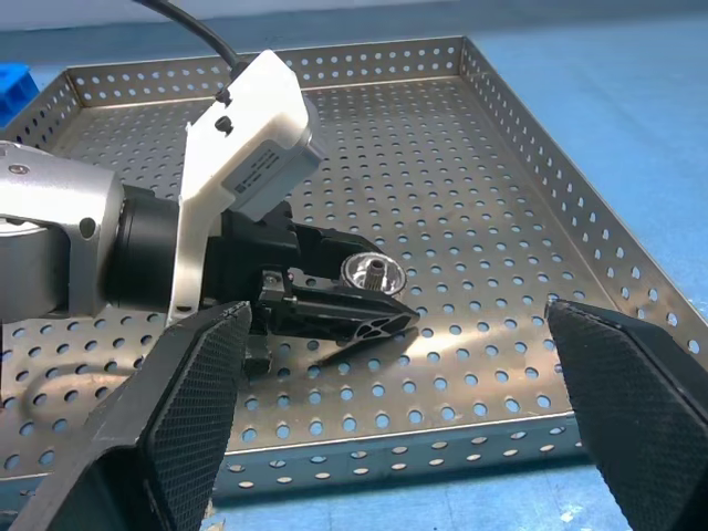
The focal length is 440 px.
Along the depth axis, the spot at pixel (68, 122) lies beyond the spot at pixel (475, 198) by 3.3 inches.
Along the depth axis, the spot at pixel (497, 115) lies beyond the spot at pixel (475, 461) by 7.3 inches.
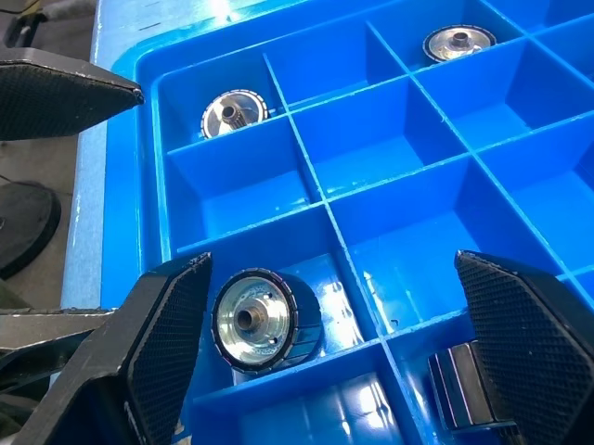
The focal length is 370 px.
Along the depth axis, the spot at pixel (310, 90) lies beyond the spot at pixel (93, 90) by 3.9 inches.
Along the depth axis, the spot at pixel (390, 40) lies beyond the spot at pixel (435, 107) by 1.8 inches.
